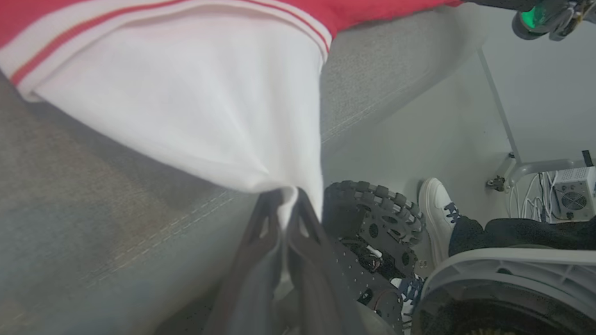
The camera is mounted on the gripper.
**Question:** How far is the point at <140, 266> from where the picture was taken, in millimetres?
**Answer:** 151 mm.

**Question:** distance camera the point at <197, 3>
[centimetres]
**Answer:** 14 cm.

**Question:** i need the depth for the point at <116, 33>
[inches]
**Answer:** 5 in.

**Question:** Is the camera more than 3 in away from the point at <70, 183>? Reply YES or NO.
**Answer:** YES.

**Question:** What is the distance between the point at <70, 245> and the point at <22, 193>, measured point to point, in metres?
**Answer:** 0.03 m.

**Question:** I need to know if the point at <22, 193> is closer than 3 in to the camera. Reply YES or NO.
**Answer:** NO.

